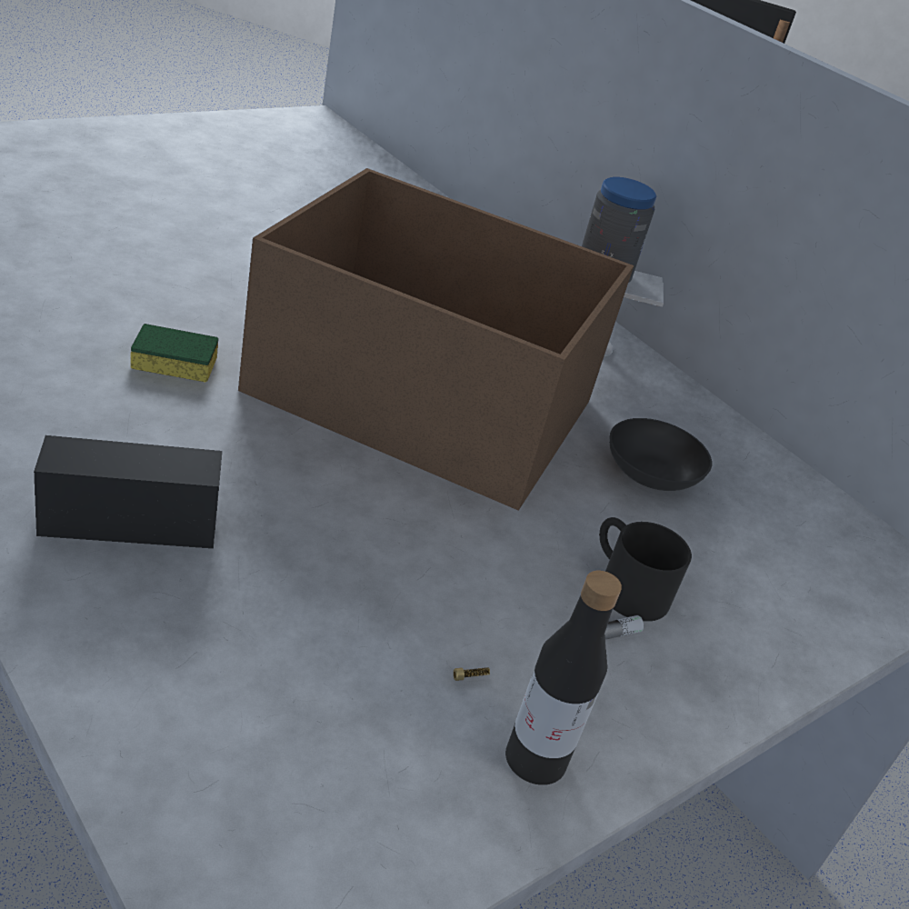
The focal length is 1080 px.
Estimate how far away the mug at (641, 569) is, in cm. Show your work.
Physical size: about 10.8 cm
Opposite edges: (636, 614), (648, 522)
Size in pixels = sqrt((648 - 636)^2 + (614 - 522)^2) = 93 px
Depth = focal length * physical size / size in pixels = 1080 * 10.8 / 93 = 125.4 cm
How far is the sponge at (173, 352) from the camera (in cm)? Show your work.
Physical size: about 10.6 cm
Opposite edges: (132, 345), (215, 360)
Size in pixels = sqrt((215 - 132)^2 + (360 - 345)^2) = 84 px
Depth = focal length * physical size / size in pixels = 1080 * 10.6 / 84 = 136.3 cm
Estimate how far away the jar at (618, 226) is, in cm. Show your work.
Physical size: about 8.3 cm
Opposite edges: (590, 217), (645, 235)
Size in pixels = sqrt((645 - 590)^2 + (235 - 217)^2) = 58 px
Depth = focal length * physical size / size in pixels = 1080 * 8.3 / 58 = 154.6 cm
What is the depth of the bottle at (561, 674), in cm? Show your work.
Physical size: about 5.8 cm
Opposite edges: (535, 665), (599, 688)
Size in pixels = sqrt((599 - 535)^2 + (688 - 665)^2) = 68 px
Depth = focal length * physical size / size in pixels = 1080 * 5.8 / 68 = 92.1 cm
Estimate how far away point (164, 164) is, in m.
1.903
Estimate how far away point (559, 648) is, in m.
0.917
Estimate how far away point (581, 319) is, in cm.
148.4
